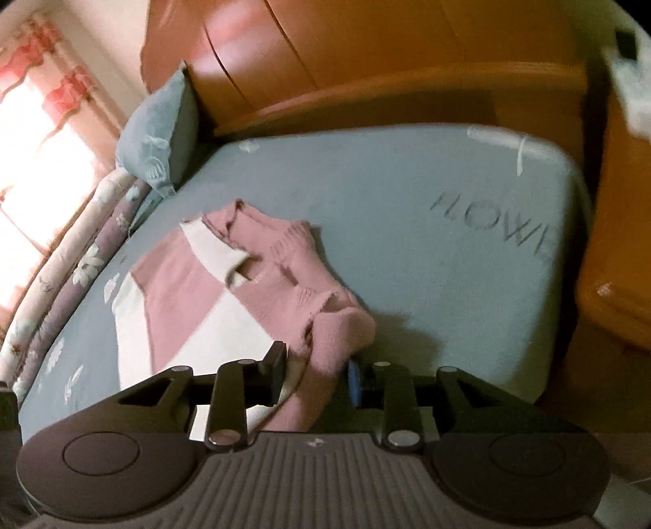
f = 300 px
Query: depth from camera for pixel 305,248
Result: 21.3 cm or so.
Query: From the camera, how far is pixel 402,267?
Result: About 17.3 cm from the camera.
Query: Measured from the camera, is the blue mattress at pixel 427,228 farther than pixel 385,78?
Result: no
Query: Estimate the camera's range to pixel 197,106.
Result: I'd say 73.0 cm.
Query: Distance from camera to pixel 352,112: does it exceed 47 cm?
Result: no
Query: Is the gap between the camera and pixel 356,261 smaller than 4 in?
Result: no
